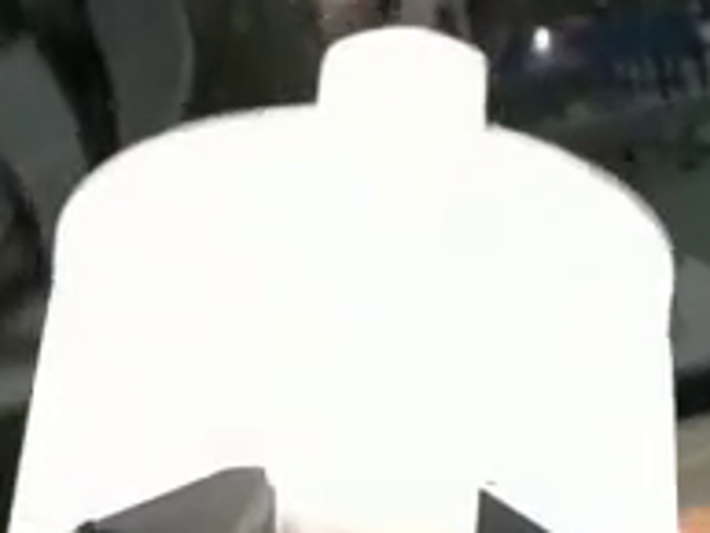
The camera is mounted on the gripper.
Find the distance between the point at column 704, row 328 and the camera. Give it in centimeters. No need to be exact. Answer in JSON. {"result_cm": 96}
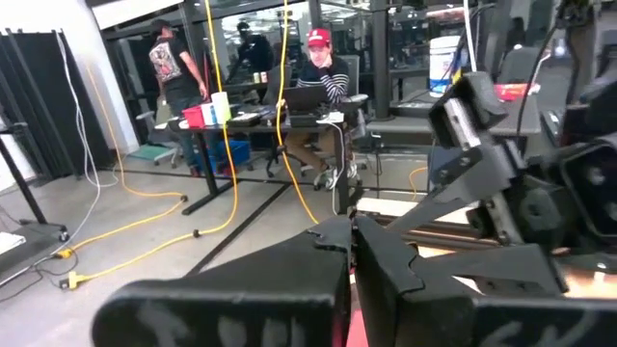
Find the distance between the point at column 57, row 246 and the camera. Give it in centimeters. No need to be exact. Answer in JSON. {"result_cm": 226}
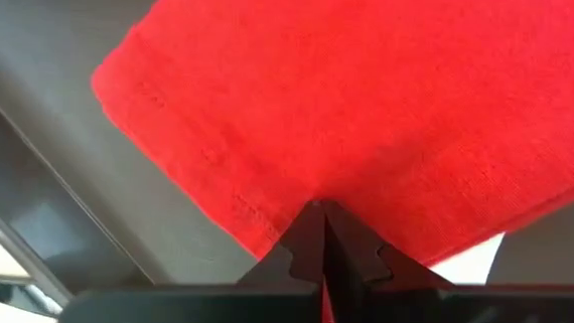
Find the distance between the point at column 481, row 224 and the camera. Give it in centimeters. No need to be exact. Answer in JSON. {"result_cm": 9}
